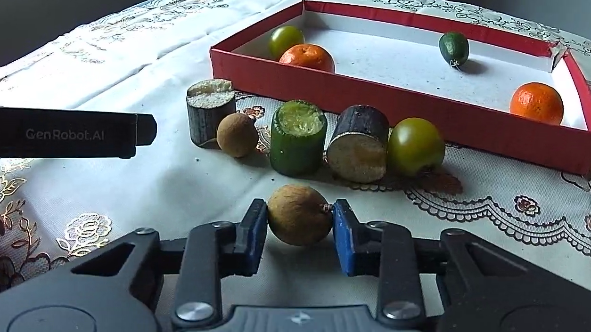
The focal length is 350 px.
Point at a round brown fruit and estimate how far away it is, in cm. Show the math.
Location: (299, 214)
Endpoints: (296, 183), (302, 246)
Size in the image = √((302 - 296)² + (246 - 183)²) = 63 px
True size ≈ 2.5 cm
Distance = focal length × true size / size in the image = 350 × 2.5 / 63 = 13.9 cm
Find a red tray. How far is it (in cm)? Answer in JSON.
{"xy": [397, 101], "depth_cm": 22.4}
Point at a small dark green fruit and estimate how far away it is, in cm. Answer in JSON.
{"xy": [454, 47], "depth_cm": 31.4}
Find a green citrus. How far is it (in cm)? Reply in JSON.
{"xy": [416, 146], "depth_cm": 18.6}
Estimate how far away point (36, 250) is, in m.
0.14
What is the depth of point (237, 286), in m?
0.14
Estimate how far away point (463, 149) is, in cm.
21.9
